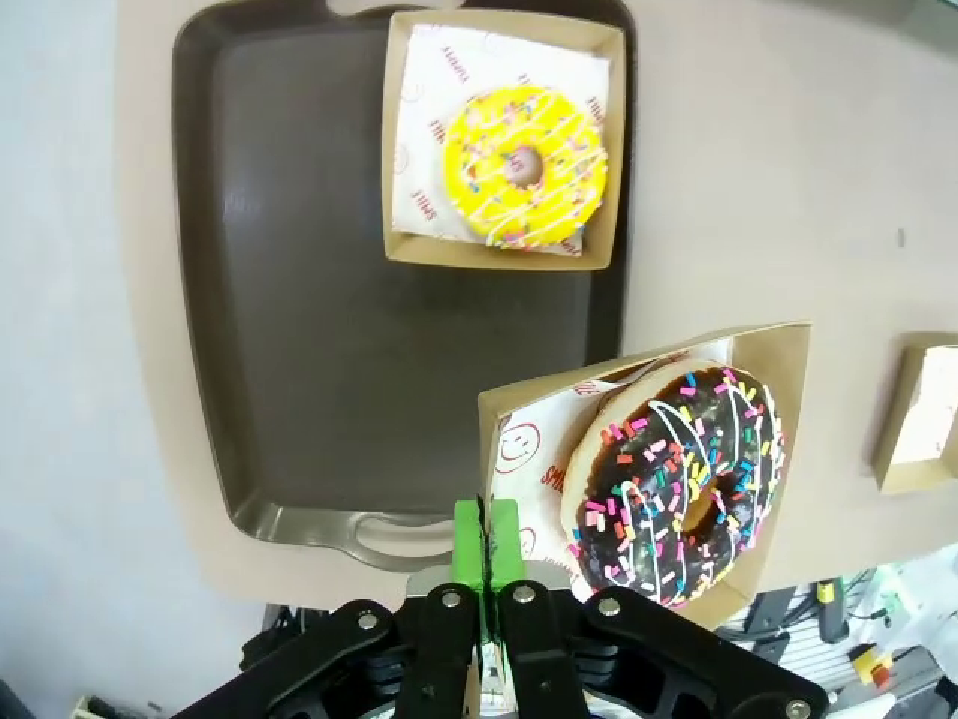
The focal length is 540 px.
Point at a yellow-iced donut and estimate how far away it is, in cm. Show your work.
Location: (524, 156)
Opposite edges: (444, 178), (605, 155)
Span in pixels = √((605 - 444)² + (178 - 155)²) = 163 px
Real span ≈ 9.2 cm
Distance from the camera = focal length · real span / span in pixels = 540 · 9.2 / 163 = 30.5 cm
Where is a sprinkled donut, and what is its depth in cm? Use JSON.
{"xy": [674, 475], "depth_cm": 16.0}
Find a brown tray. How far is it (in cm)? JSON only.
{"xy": [348, 360], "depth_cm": 36.4}
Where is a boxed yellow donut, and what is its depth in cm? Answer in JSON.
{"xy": [560, 213], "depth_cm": 29.1}
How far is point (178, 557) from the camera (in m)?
1.511
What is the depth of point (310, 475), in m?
0.399
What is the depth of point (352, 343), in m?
0.360
